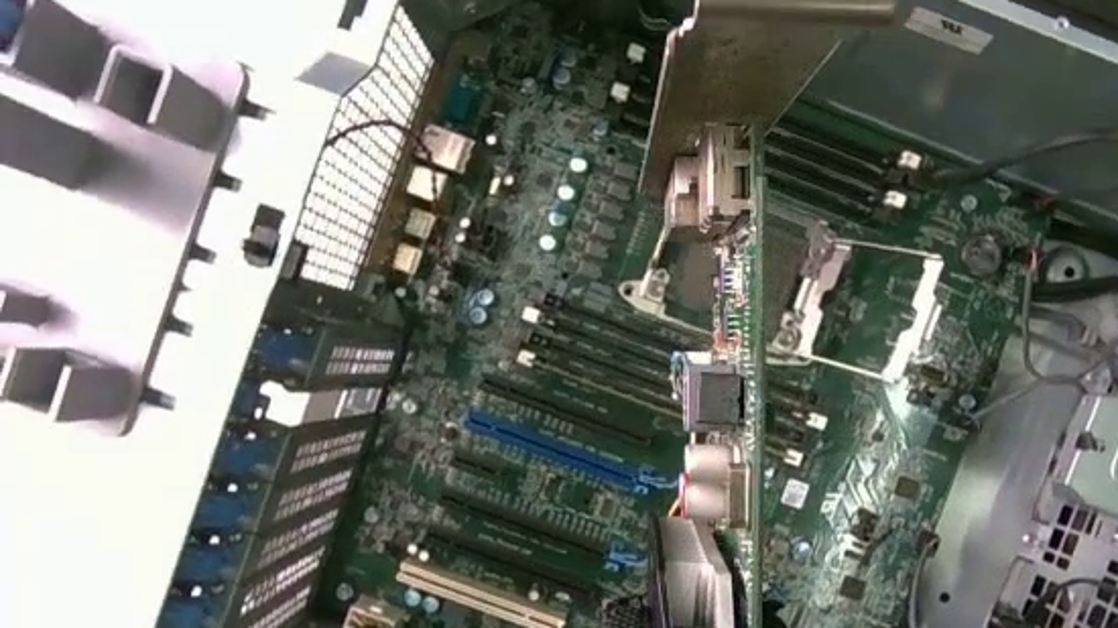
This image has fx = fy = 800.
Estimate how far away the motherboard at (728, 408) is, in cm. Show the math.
Physical size ~ 30.3 cm
Endpoints: (377, 285), (948, 486)
Apparent size = sqrt((948 - 377)**2 + (486 - 285)**2) = 605 px
Depth = focal length * physical size / apparent size = 800 * 30.3 / 605 = 40.1 cm
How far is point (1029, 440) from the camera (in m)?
0.421
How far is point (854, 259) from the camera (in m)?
0.401
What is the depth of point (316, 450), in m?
0.330
